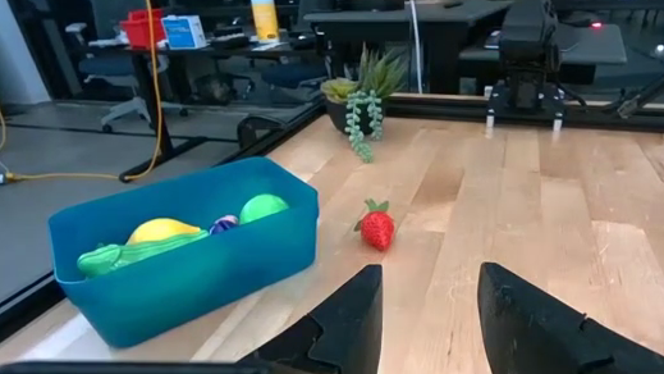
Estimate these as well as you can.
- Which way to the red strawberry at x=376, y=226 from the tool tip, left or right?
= left
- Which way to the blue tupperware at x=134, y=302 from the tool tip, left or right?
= left
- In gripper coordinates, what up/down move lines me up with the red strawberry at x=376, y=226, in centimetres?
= down by 8.5
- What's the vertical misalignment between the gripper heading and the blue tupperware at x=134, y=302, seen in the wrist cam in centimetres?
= down by 9.6
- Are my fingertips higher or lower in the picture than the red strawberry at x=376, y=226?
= lower
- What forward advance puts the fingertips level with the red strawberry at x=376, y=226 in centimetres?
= 25.6
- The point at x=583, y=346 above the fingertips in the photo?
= no
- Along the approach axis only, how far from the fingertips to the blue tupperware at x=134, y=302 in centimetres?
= 14.3
